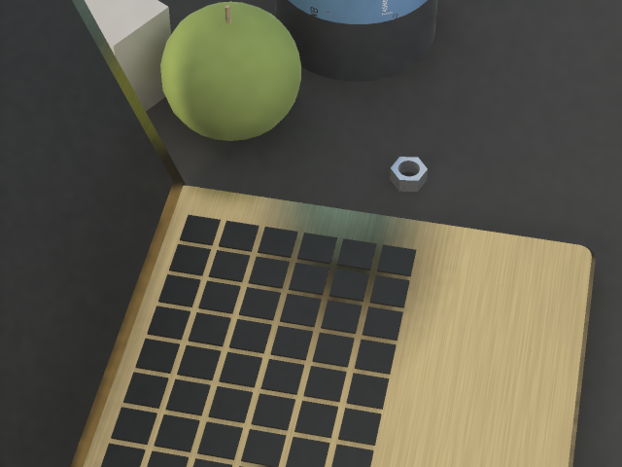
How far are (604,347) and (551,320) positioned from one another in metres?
0.028

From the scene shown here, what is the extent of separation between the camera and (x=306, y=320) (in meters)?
0.697

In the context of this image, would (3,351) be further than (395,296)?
No

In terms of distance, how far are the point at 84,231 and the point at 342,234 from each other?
13.3 cm

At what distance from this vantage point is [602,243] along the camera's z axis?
0.745 m

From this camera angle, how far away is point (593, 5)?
860mm

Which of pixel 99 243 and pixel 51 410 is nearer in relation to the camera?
pixel 51 410

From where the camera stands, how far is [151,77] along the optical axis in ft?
2.602

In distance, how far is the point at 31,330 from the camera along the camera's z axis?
2.029 ft

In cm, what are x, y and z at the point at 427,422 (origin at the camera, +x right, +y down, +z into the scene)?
(5.0, 8.1, 66.2)

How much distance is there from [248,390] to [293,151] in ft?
0.521

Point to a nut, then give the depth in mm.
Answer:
(411, 167), 773 mm

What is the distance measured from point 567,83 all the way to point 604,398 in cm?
20.4

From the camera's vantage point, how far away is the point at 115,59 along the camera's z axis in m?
0.700

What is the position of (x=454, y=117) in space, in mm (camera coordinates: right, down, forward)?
(75, -61, 802)

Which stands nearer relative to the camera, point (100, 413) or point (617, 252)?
point (100, 413)

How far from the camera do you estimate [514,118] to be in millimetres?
801

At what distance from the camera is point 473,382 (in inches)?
26.61
